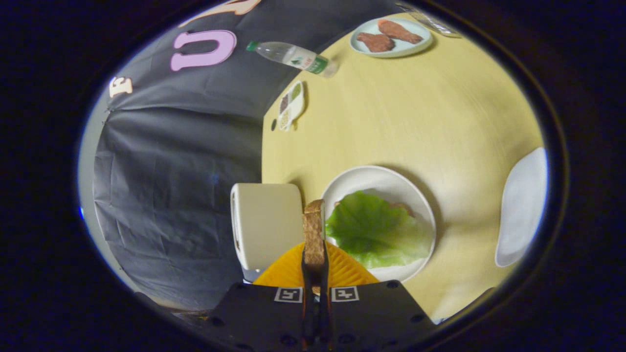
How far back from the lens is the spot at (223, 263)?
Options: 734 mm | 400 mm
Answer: 734 mm
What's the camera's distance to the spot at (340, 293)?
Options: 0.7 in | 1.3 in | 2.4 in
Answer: 2.4 in
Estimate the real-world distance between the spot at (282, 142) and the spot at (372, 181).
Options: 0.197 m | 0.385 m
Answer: 0.385 m
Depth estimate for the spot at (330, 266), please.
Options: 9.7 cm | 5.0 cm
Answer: 9.7 cm
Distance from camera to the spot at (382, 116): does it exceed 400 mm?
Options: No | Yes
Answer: No
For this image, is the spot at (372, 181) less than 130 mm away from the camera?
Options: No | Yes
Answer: No
